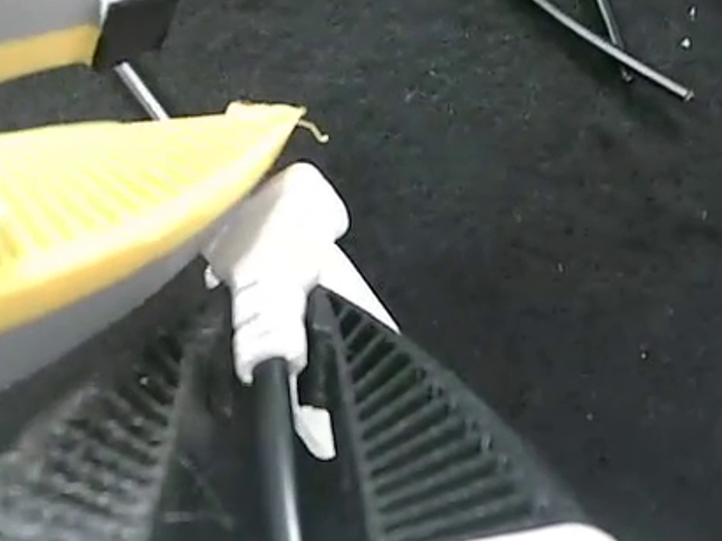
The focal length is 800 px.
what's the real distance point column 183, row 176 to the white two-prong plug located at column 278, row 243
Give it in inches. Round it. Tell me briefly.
Straight line: 1 inch.

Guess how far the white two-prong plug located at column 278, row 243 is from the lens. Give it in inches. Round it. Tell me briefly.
Maybe 5 inches.

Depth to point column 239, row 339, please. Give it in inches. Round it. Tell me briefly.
It's 4 inches away.

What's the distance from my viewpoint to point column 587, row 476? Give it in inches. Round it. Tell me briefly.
7 inches from the camera.

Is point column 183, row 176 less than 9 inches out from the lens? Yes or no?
Yes

